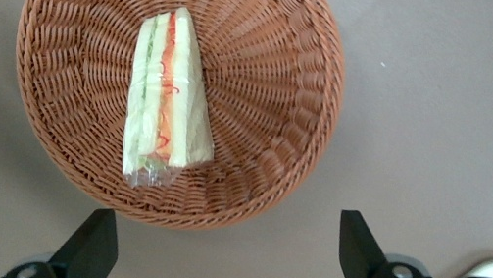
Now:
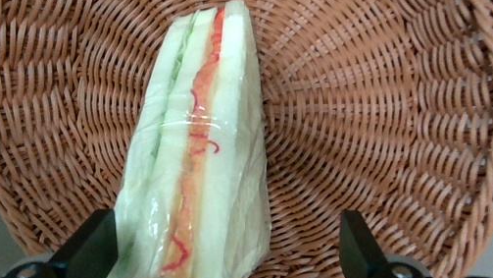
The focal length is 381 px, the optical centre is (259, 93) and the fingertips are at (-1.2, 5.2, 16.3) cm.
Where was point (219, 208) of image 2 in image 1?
[182, 119]
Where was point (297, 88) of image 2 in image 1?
[222, 60]
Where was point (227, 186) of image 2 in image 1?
[186, 109]
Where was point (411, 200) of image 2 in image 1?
[294, 125]
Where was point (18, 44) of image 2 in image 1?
[46, 39]
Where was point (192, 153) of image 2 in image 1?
[165, 94]
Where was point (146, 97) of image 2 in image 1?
[134, 68]
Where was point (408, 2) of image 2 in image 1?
[285, 6]
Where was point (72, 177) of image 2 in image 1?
[84, 123]
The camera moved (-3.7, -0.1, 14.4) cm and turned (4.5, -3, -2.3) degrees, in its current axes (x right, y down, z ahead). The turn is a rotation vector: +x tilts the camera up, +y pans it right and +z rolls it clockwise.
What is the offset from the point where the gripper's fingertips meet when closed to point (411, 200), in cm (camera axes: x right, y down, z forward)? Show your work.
In image 1: (294, 125)
Lens distortion: small
Without the rotation = (294, 125) rotated by (-4.5, 3, 2.3) degrees = (313, 158)
Shift in x = 313 - 411 = -98 px
Pixels from centre = 313 - 259 = 54 px
Depth = (focal length * move right - pixels from centre * move ahead) / shift = (381 * (-3.7) - 54 * 14.4) / (-98) = (-1409.7 - 777.6) / (-98) = -2187.3 / (-98) = 22.3 cm
Right of the camera = (x - centre x) * depth / focal length = (411 - 259) * 22.3 / 381 = 8.9 cm
Down from the camera = (y - centre y) * depth / focal length = (200 - 93) * 22.3 / 381 = 6.3 cm
From the fingertips = (right, down, depth) - fingertips = (8.9, 6.3, 22.3) - (-1.2, 5.2, 16.3) = (10.1, 1.1, 6.0) cm
Between the fingers? no
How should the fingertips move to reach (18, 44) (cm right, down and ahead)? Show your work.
In image 1: (46, 39)
Lens distortion: small
Without the rotation = (46, 39) rotated by (-4.5, 3, 2.3) degrees = (75, 63)
Shift in x = 75 - 18 = 57 px
Pixels from centre = 75 - 259 = -184 px
Depth = (focal length * move right - pixels from centre * move ahead) / shift = (381 * (-3.7) - (-184) * 14.4) / 57 = (-1409.7 - (-2649.6)) / 57 = 1239.9 / 57 = 21.8 cm
Right of the camera = (x - centre x) * depth / focal length = (18 - 259) * 21.8 / 381 = -13.8 cm
Down from the camera = (y - centre y) * depth / focal length = (44 - 93) * 21.8 / 381 = -2.8 cm
From the fingertips = (right, down, depth) - fingertips = (-13.8, -2.8, 21.8) - (-1.2, 5.2, 16.3) = (-12.6, -8.0, 5.5) cm
Between the fingers? no
